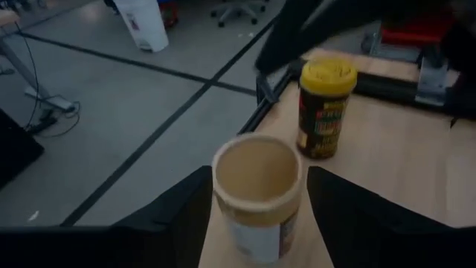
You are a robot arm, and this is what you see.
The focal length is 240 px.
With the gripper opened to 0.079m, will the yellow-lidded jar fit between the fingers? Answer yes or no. yes
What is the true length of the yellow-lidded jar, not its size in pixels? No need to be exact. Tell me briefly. 0.11m end to end.
